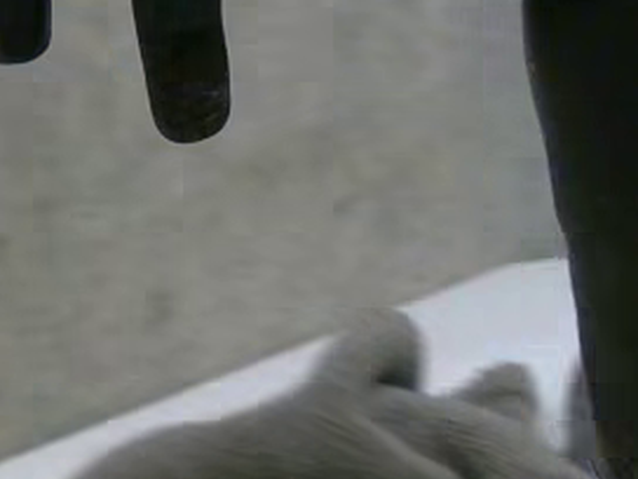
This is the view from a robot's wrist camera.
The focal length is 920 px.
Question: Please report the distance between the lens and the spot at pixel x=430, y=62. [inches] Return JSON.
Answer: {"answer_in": 35.3}

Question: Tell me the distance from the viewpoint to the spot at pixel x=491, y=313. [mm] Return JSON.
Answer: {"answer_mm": 815}

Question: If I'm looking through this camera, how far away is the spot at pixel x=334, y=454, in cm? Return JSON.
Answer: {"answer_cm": 35.5}

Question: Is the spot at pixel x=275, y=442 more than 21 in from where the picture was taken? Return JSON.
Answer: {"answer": false}

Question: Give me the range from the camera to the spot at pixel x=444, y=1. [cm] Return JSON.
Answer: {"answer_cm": 90.6}

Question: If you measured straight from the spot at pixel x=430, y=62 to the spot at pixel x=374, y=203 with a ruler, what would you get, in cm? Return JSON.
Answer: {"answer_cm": 14.5}

